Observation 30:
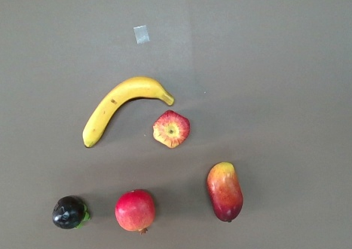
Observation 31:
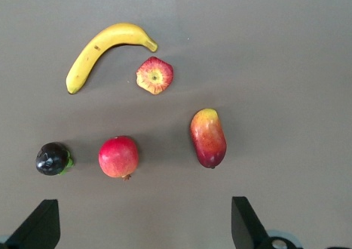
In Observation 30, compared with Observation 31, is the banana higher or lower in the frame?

lower

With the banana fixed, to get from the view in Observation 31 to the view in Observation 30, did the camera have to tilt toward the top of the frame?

yes

